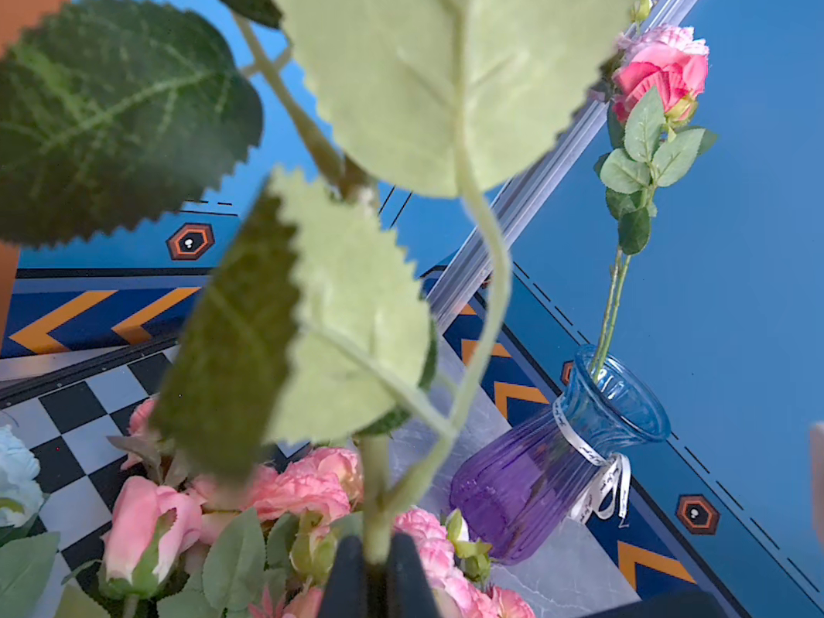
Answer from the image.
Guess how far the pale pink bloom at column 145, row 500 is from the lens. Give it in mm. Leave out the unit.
312
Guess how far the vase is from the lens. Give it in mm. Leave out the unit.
510
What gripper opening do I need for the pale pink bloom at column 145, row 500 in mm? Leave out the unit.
43
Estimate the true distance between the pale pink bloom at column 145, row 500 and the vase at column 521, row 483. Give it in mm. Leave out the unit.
349
